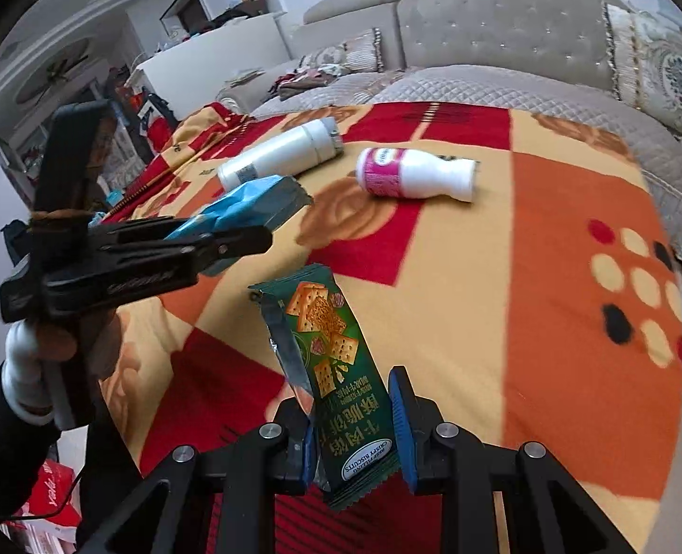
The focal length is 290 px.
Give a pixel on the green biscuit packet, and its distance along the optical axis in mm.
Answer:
[330,373], 95 mm

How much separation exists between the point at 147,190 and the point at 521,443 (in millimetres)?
867

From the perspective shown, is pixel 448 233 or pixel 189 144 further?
pixel 189 144

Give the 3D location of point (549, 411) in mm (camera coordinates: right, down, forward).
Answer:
(116, 73, 119)

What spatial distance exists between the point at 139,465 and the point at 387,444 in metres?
0.232

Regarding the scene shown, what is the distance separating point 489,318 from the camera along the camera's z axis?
0.171m

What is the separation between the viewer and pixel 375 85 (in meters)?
1.202

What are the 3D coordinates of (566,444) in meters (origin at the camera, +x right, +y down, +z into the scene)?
(0.122, 0.088, 0.102)

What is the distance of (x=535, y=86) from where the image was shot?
72.6cm

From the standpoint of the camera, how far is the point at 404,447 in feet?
0.245

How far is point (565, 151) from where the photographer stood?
0.265 meters

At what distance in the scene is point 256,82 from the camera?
4.823 feet

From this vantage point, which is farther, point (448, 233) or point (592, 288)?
point (448, 233)

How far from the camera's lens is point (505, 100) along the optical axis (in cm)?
72.6

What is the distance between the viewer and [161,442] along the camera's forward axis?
179mm

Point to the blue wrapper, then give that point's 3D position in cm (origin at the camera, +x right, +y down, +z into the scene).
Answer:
[250, 203], at (-5.5, -4.5, 16.8)

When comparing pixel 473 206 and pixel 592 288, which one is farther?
pixel 473 206

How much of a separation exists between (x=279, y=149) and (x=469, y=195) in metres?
0.240

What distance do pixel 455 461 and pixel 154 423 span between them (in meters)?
0.249
